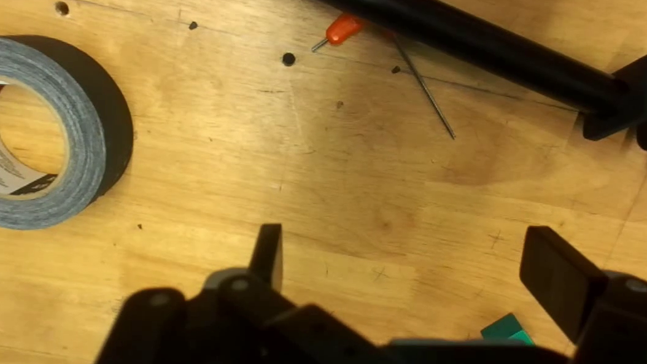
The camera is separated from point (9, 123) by 0.336 m.
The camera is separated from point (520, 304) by 0.391 m.
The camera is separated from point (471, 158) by 0.348 m.
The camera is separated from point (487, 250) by 0.375 m.
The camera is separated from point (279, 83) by 0.328 m.
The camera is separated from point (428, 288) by 0.386 m.
